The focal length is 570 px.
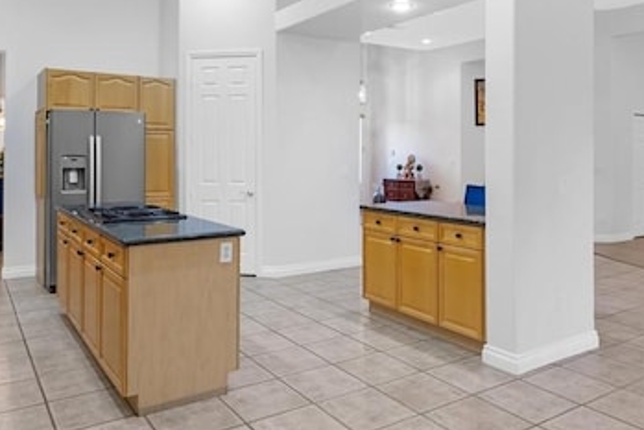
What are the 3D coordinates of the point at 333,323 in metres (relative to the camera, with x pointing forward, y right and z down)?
(4.39, 0.08, 0.80)

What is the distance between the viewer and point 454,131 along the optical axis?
10.3m

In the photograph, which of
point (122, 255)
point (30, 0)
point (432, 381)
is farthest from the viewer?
point (30, 0)

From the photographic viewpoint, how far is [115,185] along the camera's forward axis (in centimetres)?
549

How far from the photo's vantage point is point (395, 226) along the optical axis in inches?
168

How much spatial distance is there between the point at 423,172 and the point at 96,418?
8.75 m

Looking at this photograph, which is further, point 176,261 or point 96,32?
point 96,32

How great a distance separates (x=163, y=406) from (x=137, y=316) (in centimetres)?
51

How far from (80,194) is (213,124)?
4.82ft

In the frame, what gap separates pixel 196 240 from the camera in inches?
117

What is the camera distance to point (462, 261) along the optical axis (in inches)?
147

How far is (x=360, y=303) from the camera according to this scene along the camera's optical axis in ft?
16.1

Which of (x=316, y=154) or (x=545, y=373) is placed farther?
(x=316, y=154)

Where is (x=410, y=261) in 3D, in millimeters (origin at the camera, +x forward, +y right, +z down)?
(4151, 635, 317)

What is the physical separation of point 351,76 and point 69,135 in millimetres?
2980

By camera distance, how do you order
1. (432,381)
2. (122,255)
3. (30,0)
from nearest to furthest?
1. (122,255)
2. (432,381)
3. (30,0)

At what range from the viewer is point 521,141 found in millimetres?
3284

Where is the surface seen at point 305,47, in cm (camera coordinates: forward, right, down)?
(583, -18, -179)

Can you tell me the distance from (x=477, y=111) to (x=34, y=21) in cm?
715

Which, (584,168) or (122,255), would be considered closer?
(122,255)

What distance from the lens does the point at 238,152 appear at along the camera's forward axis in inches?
230

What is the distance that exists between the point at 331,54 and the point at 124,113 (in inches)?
88.7

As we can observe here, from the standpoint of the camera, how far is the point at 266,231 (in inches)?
231
